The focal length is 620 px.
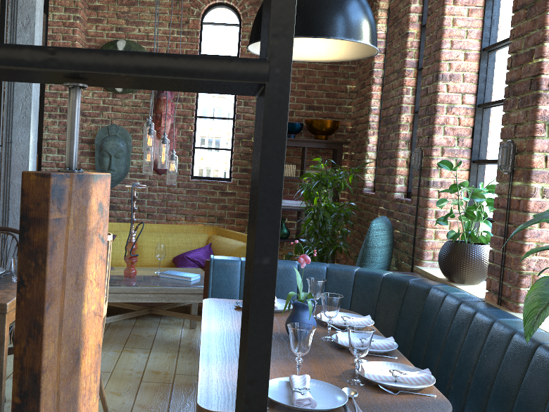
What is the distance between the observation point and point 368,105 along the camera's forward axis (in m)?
5.63

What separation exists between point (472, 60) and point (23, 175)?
405 centimetres

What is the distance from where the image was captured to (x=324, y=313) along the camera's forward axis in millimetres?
2695

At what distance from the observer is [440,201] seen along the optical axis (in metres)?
3.73

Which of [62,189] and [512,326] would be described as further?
[512,326]

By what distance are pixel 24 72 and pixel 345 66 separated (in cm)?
618

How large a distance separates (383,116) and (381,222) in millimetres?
1302

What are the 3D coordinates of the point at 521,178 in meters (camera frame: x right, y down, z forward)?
(1.07, -0.12, 2.87)

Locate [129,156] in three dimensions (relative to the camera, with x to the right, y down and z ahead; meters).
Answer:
(-1.43, -0.49, 6.02)

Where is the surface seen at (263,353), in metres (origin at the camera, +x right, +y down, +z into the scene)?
(0.00, 0.06, 0.27)

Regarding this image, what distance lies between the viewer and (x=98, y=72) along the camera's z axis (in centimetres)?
26

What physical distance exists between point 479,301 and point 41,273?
300 cm

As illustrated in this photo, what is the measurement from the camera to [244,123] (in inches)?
243

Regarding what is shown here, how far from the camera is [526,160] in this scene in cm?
283

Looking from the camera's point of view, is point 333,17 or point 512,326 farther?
point 512,326

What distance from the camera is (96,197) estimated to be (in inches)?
11.6

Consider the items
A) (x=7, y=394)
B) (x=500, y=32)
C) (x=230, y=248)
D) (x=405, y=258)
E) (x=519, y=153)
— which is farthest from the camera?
(x=230, y=248)

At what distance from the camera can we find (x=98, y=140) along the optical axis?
5968 millimetres

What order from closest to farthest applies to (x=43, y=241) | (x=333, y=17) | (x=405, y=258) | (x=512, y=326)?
(x=43, y=241)
(x=333, y=17)
(x=512, y=326)
(x=405, y=258)

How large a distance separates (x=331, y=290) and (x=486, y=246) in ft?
2.87

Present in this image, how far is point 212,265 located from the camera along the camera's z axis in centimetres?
369

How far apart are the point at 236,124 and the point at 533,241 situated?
3.79 metres

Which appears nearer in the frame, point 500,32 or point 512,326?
point 512,326
